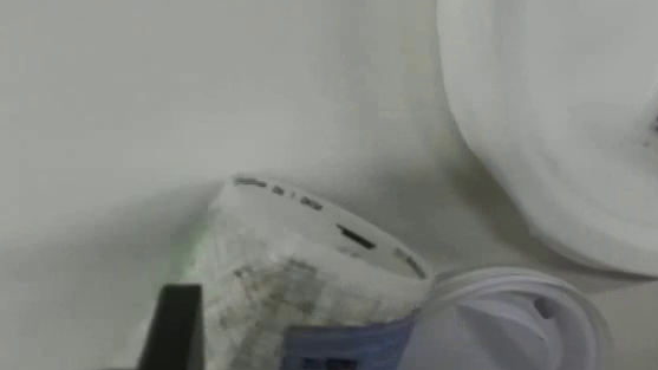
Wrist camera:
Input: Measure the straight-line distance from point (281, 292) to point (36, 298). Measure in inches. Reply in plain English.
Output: Straight line: 3.5 inches.
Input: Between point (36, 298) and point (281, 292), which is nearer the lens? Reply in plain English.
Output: It's point (281, 292).
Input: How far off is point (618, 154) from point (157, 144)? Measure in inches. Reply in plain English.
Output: Best guess: 5.7 inches.
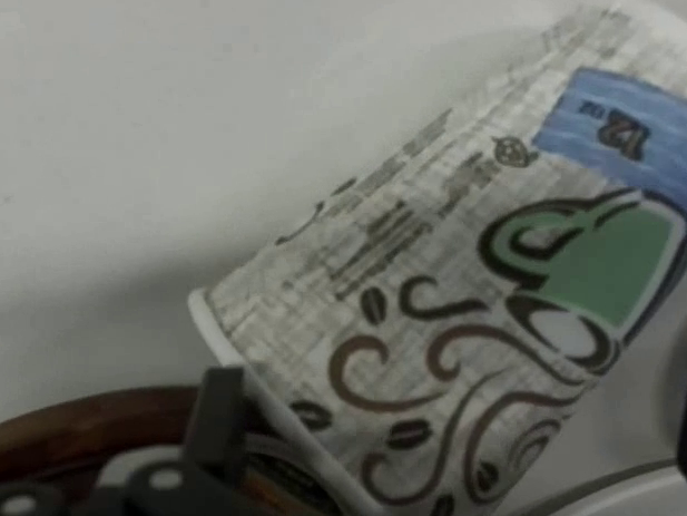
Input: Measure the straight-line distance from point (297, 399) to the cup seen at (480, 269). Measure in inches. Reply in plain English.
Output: Straight line: 1.7 inches.
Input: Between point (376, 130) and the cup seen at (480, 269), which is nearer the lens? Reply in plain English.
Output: It's the cup seen at (480, 269).
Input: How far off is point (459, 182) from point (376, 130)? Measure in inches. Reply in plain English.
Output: Best guess: 1.9 inches.
